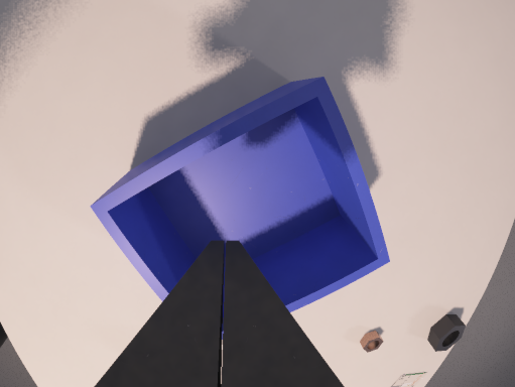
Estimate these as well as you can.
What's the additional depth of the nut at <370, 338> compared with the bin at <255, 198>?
5.5 cm farther.
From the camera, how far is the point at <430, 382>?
Its depth is about 147.2 cm.
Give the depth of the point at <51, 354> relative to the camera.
Approximately 22.2 cm.
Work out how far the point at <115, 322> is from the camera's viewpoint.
Depth: 21.0 cm.
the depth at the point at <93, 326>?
21.1 cm, roughly.
